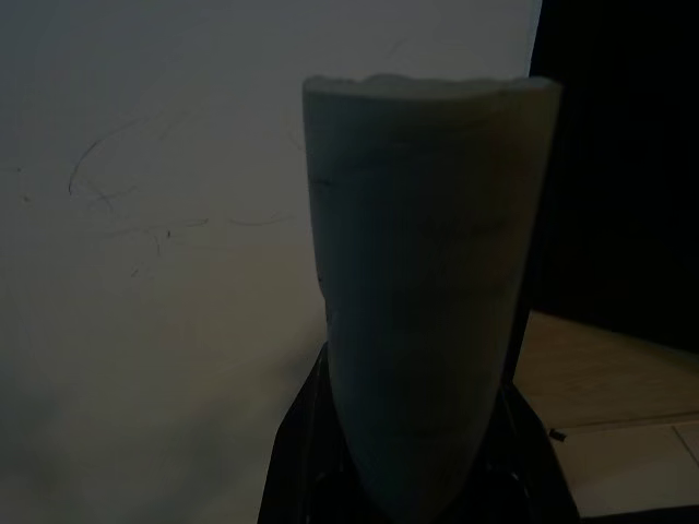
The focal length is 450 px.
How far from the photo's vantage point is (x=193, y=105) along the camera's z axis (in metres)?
0.268

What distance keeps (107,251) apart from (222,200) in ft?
0.323

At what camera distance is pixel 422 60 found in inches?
10.31

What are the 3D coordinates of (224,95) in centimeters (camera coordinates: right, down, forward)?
(-8.0, -10.1, 26.6)

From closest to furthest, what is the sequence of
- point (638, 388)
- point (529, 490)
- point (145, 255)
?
1. point (529, 490)
2. point (145, 255)
3. point (638, 388)

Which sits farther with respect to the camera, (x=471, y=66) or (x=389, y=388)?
(x=471, y=66)

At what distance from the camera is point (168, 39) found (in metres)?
0.245

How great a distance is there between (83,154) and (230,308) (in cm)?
15.8

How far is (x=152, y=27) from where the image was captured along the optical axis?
0.241 m

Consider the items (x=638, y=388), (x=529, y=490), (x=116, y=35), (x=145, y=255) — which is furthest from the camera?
(x=638, y=388)

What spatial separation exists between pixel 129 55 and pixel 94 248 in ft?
0.477

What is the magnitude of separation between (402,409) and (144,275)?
1.072 ft

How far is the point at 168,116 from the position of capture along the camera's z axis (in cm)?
27.1

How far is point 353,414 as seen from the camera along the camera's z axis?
6.6 cm

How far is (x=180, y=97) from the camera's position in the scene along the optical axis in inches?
10.43

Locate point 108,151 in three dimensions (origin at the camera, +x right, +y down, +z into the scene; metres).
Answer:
(-0.159, -0.071, 0.280)

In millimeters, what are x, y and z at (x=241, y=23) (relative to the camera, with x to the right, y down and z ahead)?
(-63, -133, 243)

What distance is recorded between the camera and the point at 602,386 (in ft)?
2.880

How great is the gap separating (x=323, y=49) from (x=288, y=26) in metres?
0.023

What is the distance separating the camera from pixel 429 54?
0.261m

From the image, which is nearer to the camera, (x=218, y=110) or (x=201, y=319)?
(x=218, y=110)

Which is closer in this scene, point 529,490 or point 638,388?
point 529,490

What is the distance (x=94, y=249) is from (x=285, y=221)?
143 mm
